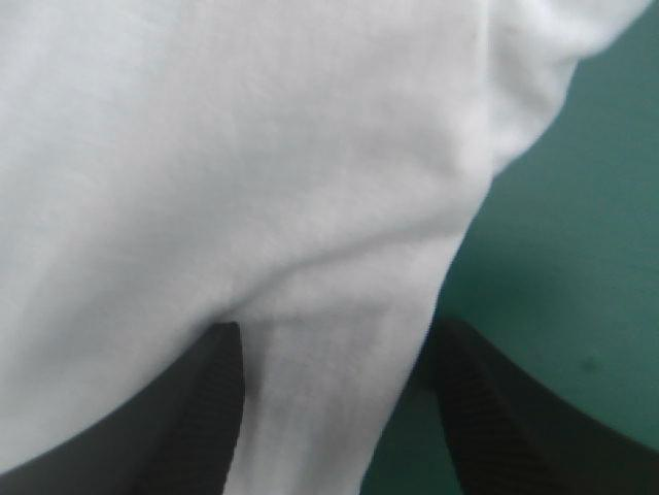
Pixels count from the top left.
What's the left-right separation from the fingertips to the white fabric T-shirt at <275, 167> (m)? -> 0.012 meters to the left
